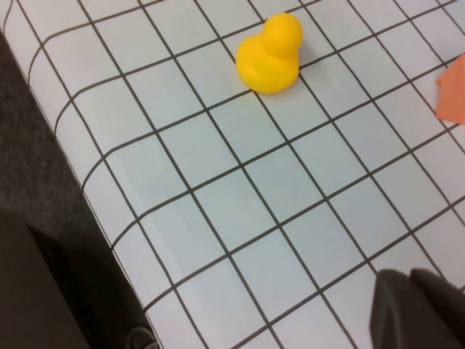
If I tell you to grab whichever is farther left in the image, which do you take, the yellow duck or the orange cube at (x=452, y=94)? the yellow duck
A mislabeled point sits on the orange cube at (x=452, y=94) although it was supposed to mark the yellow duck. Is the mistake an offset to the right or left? right
